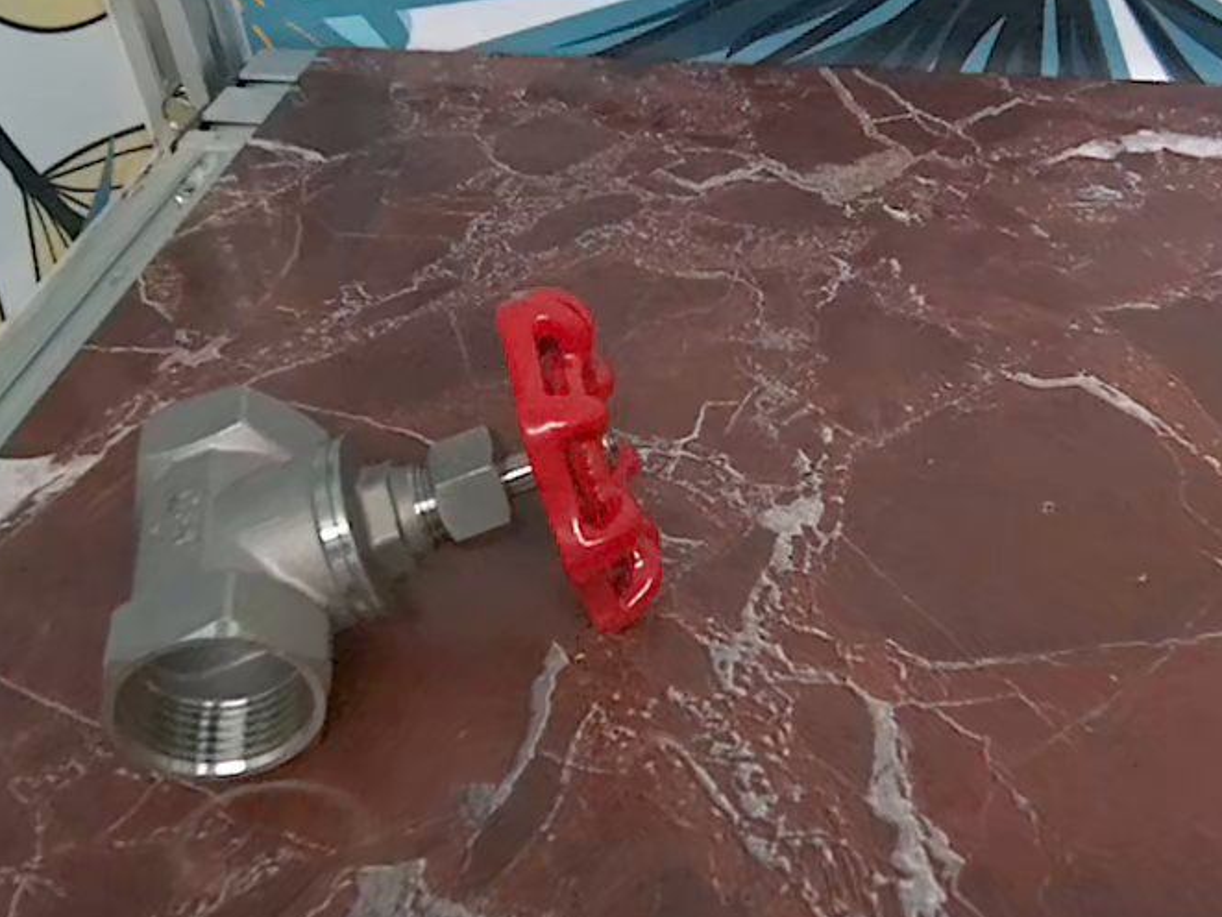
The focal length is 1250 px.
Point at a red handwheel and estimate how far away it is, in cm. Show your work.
Position in the image: (564, 378)
Edges: (534, 292), (630, 625)
Apparent size = √((630 − 534)² + (625 − 292)²) = 347 px
Physical size ≈ 6.1 cm
Depth = focal length × physical size ÷ apparent size = 1250 × 6.1 ÷ 347 = 22.0 cm
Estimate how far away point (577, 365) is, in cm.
22.5
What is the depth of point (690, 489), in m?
0.28
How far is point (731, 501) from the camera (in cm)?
27.7
